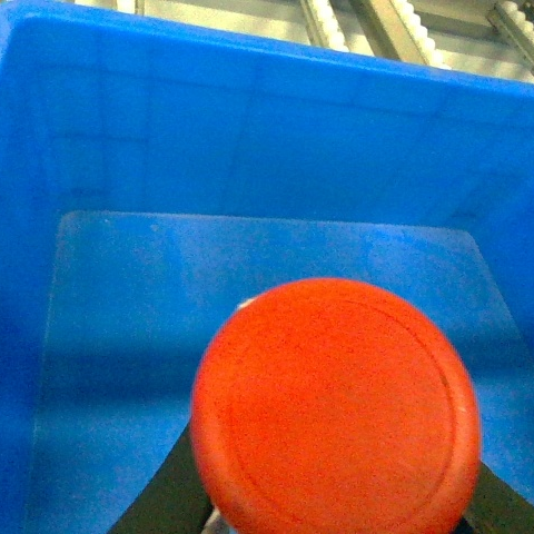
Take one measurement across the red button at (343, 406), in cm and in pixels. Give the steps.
Actual span ≈ 4.1 cm
Endpoints: (191, 406), (477, 406)
Span in the image = 477 − 191 = 286 px
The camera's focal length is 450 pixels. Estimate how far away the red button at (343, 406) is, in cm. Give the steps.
Distance = focal length × actual span / span in the image = 450 × 4.1 / 286 = 6.5 cm
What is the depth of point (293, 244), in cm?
39.3
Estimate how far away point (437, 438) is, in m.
0.062
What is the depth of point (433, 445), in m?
0.062
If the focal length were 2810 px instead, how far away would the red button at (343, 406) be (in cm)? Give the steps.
Distance = focal length × actual span / span in the image = 2810 × 4.1 / 286 = 40.3 cm
